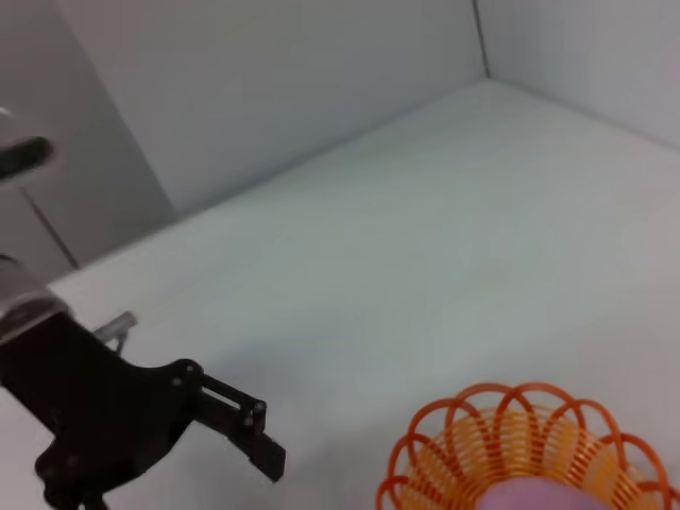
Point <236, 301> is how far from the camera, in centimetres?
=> roughly 54.0 centimetres
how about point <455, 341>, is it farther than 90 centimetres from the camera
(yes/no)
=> no
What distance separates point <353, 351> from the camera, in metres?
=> roughly 0.446 metres
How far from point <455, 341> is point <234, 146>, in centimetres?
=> roughly 40.0 centimetres
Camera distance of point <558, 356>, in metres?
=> roughly 0.387 metres
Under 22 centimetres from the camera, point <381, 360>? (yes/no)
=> no
